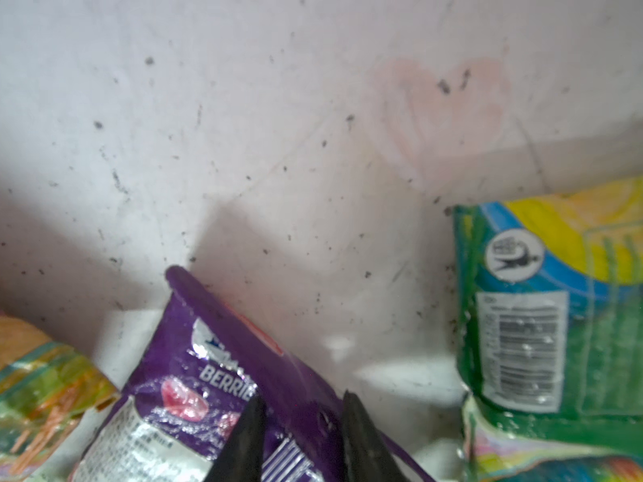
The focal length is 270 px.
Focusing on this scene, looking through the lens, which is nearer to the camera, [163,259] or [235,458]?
[235,458]

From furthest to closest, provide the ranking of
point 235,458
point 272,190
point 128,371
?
point 128,371 → point 272,190 → point 235,458

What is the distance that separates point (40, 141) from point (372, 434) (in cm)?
12.0

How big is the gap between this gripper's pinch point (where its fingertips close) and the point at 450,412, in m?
0.065

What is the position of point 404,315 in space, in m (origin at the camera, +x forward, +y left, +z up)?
(0.096, -0.029, -0.025)

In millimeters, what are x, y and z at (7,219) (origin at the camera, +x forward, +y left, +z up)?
(80, 101, 7)

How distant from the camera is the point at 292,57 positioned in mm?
70

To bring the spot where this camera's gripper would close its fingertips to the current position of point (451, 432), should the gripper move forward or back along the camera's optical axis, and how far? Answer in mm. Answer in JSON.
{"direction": "forward", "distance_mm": 24}

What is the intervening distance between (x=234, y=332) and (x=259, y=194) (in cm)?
4.1

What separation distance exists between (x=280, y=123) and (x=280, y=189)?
17 millimetres

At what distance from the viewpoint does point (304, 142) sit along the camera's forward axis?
76 millimetres

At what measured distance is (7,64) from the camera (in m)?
0.067

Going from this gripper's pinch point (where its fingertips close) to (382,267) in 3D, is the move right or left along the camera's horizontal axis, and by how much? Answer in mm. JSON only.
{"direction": "right", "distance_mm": 28}

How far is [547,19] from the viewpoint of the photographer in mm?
70

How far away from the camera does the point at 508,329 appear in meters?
0.073

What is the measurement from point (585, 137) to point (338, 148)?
6.4cm

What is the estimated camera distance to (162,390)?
0.268 ft

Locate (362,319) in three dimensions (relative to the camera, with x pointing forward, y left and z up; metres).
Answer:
(0.096, -0.014, -0.026)

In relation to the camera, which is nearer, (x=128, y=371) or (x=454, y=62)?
(x=454, y=62)

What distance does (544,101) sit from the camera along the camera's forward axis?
0.246 ft

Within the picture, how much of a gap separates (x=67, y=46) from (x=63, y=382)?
0.089 metres

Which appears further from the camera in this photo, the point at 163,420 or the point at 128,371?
the point at 128,371

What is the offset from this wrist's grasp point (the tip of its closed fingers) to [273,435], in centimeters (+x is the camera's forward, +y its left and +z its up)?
(-1.6, 0.6, 0.2)

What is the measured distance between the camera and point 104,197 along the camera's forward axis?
3.10 inches

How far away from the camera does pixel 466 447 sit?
9.3 centimetres

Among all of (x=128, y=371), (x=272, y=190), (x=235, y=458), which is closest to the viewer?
(x=235, y=458)

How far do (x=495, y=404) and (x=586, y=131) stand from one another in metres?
0.073
